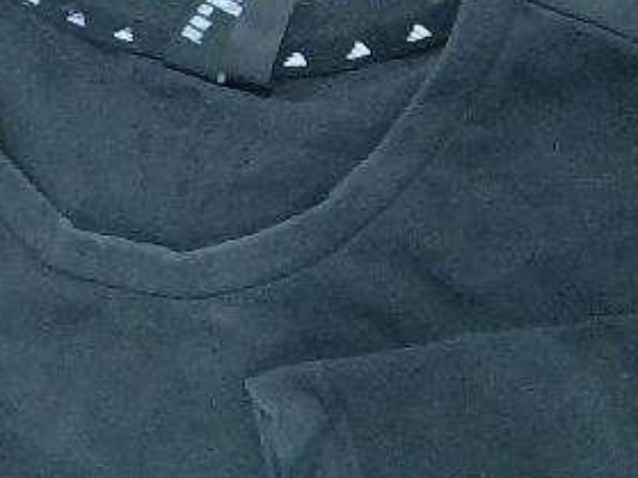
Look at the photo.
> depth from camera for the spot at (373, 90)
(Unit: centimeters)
Somewhere near 31.9 cm.
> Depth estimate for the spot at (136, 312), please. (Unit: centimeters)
Roughly 33.3 cm from the viewpoint.
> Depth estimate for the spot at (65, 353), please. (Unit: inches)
Maybe 13.4 in.
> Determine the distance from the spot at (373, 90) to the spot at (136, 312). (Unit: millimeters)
They're about 102 mm apart.
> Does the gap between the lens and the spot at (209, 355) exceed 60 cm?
No
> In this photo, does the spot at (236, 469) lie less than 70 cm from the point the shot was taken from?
Yes
